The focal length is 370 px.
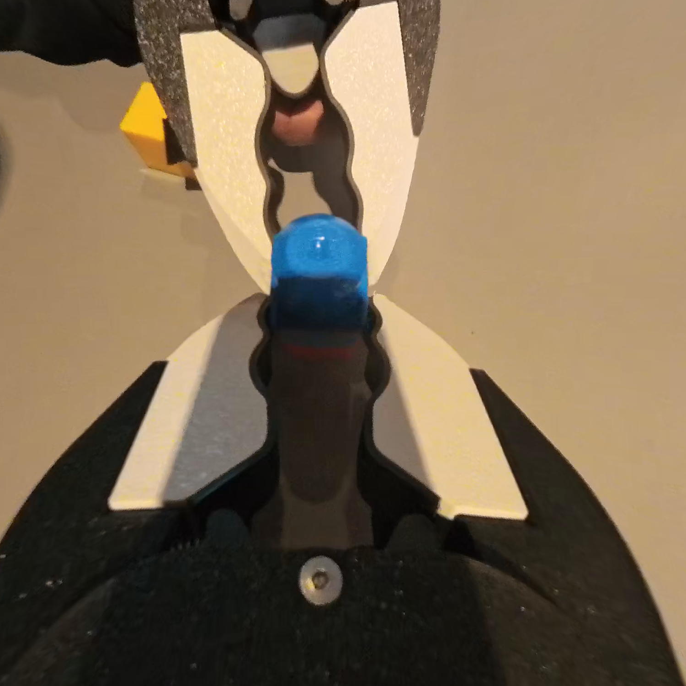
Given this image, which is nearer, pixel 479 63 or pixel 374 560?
pixel 374 560

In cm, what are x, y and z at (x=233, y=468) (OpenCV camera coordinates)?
(-2.0, 2.2, 6.7)

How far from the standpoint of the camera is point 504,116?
22.3 cm

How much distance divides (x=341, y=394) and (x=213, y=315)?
79 millimetres

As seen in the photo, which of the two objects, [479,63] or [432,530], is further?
[479,63]

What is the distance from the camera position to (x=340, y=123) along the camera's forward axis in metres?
0.13

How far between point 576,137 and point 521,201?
0.06 metres

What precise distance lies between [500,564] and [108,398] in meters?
0.19

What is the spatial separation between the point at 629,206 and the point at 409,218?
0.401ft

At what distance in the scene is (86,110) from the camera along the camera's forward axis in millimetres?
213

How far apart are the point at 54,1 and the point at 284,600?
317mm

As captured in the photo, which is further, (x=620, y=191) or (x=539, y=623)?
(x=620, y=191)

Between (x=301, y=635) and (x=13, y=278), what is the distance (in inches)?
9.46

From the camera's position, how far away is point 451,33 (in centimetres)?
23.4

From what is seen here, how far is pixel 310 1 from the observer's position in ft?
0.39

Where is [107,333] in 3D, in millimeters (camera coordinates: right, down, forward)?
(-126, -6, 186)

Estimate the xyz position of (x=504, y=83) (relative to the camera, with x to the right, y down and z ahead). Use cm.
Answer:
(9.9, -16.2, 22.7)

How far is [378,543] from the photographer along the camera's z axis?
173 millimetres

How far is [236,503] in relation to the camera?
7.1cm

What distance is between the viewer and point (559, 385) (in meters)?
0.19

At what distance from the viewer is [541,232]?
20.8 cm
